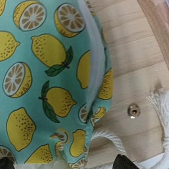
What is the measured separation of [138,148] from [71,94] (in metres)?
0.09

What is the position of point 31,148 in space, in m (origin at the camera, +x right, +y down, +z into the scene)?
(-0.034, 0.041, 0.097)

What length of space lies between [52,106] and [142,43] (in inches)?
4.40

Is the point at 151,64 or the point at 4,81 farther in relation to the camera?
the point at 151,64

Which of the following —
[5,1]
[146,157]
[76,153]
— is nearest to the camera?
[5,1]

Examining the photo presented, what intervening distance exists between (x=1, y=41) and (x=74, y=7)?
1.96 inches

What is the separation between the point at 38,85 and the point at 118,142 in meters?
0.09

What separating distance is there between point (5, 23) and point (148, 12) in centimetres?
14.1

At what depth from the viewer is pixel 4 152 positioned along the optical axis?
0.304ft

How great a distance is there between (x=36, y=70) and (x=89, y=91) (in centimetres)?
3.6

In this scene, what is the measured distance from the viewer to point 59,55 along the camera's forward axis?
9.7 centimetres

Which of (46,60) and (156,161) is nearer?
(46,60)

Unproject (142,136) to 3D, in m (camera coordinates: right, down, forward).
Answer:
(0.055, 0.048, 0.143)

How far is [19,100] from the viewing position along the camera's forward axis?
94mm

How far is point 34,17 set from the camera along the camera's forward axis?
9.0cm

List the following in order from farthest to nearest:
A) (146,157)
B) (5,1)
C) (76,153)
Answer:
(146,157), (76,153), (5,1)

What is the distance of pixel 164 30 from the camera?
14.2 cm

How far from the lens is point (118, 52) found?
0.16 metres

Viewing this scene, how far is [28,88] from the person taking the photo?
3.74 inches

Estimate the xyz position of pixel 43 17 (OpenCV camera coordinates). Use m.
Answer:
(-0.024, -0.040, 0.091)

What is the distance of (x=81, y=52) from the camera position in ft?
0.32

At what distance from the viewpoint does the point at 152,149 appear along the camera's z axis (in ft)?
0.47
